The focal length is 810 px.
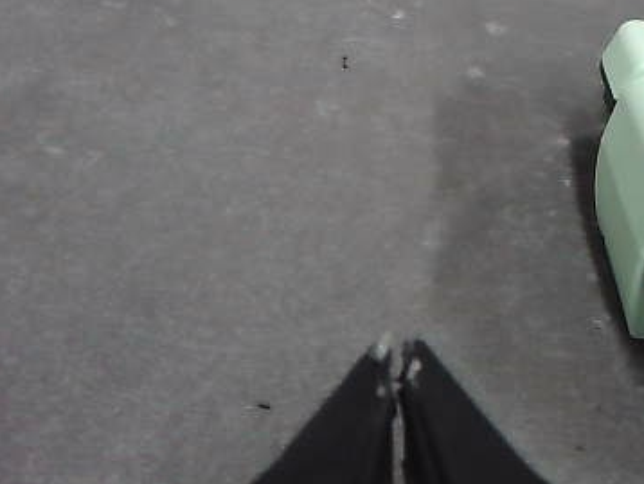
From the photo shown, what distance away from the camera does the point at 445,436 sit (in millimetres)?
91

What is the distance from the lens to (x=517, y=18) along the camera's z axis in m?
0.53

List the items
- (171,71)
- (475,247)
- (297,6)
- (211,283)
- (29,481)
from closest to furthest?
(29,481)
(211,283)
(475,247)
(171,71)
(297,6)

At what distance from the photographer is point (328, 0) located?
0.52 m

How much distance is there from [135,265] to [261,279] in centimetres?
4.6

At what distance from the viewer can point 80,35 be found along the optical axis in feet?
1.46

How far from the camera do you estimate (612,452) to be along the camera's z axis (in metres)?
0.26

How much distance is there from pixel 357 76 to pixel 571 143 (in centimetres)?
12.1

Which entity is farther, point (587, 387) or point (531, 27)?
point (531, 27)

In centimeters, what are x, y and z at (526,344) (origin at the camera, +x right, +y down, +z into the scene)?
(7.3, 3.7, 29.1)

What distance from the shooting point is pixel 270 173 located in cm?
36.0

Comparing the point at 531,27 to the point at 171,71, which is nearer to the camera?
the point at 171,71

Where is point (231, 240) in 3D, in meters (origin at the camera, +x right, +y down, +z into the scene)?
(-0.035, -0.001, 0.323)

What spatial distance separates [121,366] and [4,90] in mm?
186

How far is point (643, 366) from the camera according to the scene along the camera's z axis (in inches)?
11.32

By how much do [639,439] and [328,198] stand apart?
0.16 meters

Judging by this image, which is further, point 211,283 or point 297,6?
point 297,6

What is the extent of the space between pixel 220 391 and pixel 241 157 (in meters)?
0.13

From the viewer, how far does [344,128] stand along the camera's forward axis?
397 mm

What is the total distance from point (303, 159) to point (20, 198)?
117mm

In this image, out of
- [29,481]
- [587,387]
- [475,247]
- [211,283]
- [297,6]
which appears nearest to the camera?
[29,481]

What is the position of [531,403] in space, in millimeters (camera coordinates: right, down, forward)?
(69, 54, 271)

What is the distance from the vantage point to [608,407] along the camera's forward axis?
27.2 centimetres
